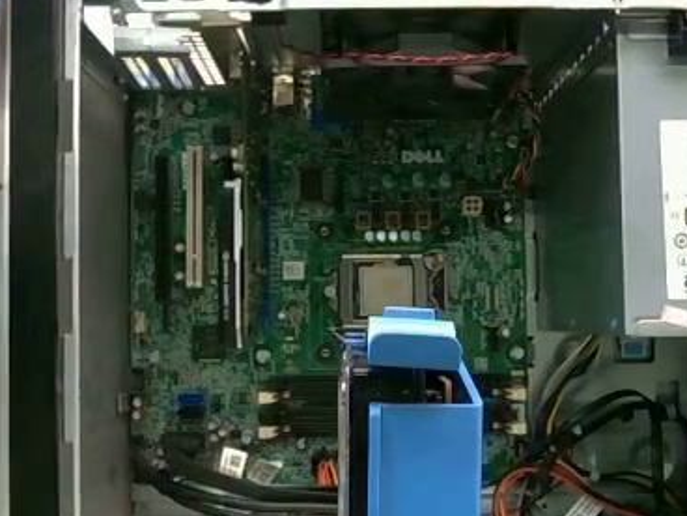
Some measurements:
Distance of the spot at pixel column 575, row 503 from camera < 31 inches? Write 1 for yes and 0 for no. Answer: 1
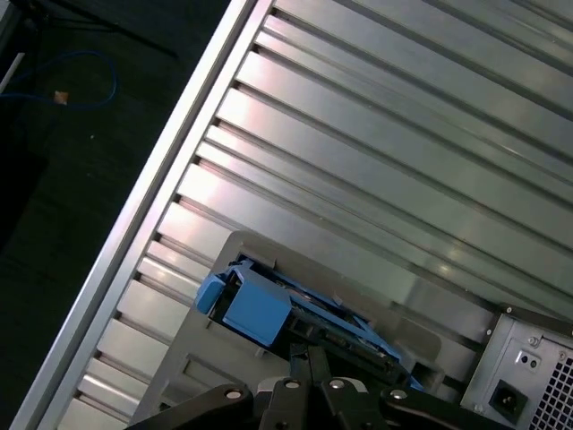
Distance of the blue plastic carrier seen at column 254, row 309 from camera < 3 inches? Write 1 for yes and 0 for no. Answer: 0
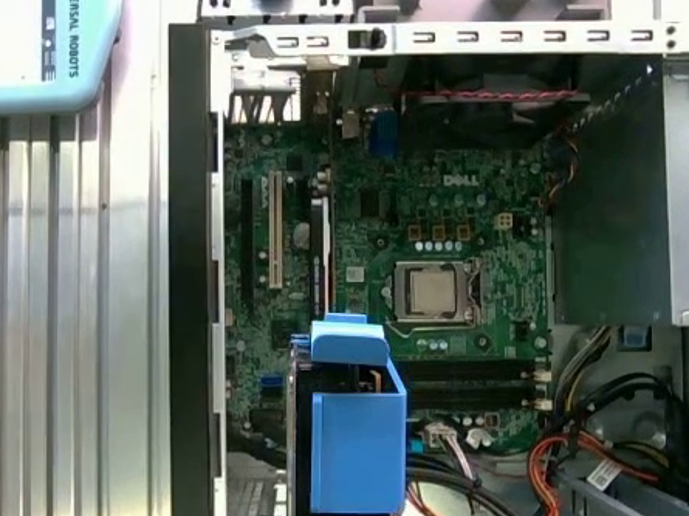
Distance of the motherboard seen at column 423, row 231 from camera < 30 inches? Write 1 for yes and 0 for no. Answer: 1
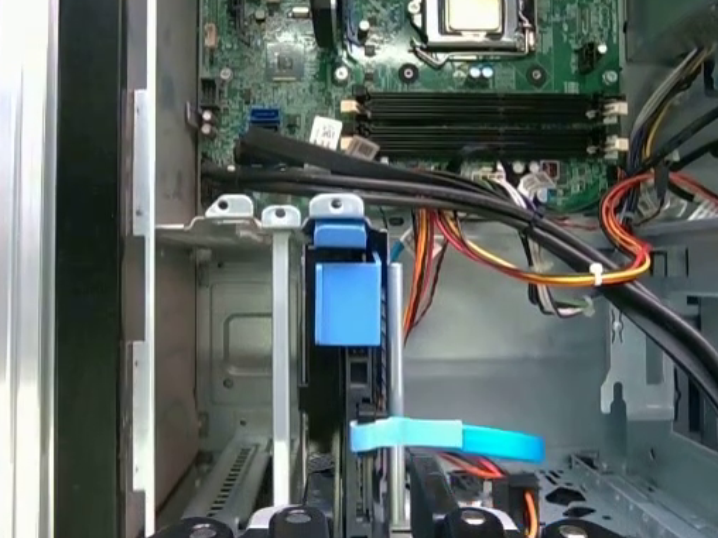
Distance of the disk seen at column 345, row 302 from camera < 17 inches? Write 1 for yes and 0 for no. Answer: 1
